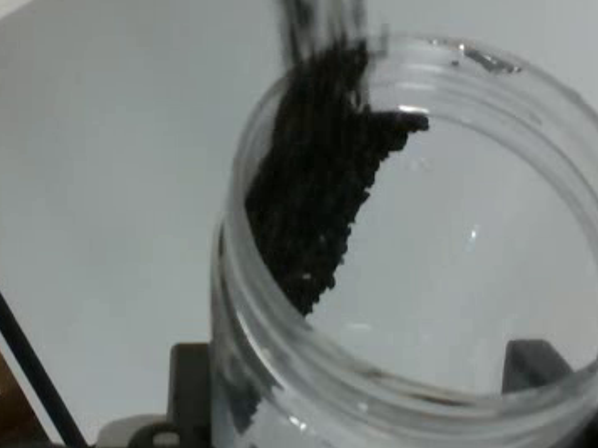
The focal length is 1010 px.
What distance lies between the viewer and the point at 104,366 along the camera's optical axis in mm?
1027

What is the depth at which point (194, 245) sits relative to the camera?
3.260 feet

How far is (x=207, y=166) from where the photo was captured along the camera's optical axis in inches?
38.52

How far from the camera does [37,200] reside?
1009 mm

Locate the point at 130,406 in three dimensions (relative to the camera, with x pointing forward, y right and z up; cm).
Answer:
(102.7, -17.3, -18.9)

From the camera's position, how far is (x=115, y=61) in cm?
97.4

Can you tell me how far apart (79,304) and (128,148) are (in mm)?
171

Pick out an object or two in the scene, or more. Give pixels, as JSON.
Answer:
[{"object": "jar", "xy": [434, 317]}]

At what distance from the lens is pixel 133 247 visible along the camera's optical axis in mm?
1005

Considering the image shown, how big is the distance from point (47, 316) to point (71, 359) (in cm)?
5.2

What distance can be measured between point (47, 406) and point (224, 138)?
320 millimetres

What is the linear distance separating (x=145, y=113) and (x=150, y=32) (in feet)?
0.250

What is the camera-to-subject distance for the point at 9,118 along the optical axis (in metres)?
0.996

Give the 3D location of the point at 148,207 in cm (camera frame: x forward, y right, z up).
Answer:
(99.6, -14.8, 1.7)

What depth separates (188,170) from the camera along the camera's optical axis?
98.2 centimetres
